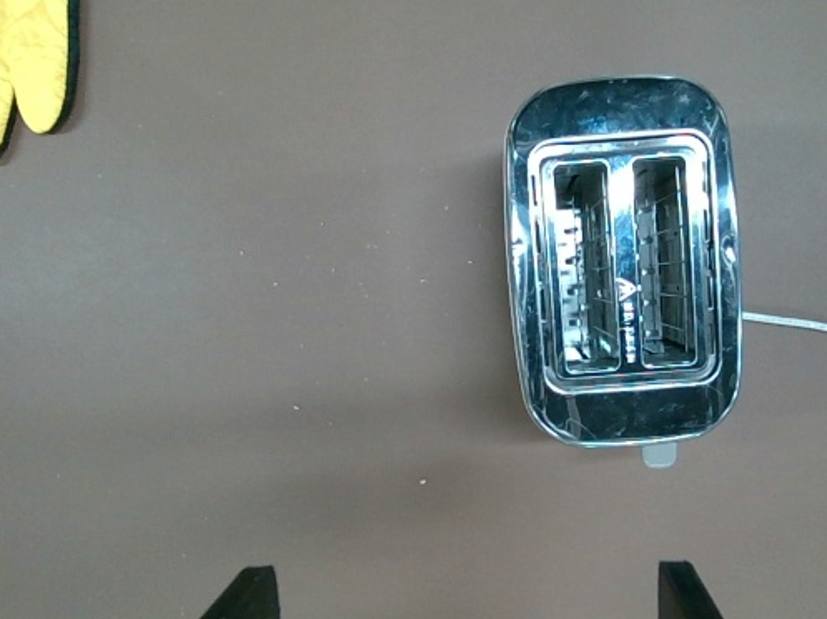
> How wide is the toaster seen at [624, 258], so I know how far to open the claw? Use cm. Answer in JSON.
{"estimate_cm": 15.6}
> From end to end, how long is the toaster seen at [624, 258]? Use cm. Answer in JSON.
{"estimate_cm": 24.2}
